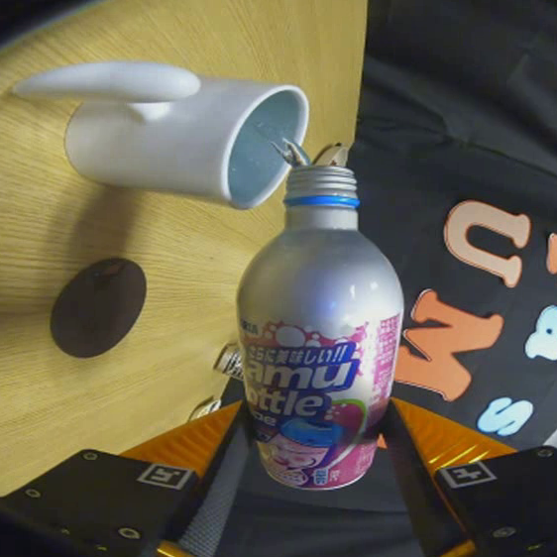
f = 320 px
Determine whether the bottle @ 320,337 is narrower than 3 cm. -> No.
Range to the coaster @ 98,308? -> 20.6 cm.
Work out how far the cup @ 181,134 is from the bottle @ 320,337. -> 10.3 cm.
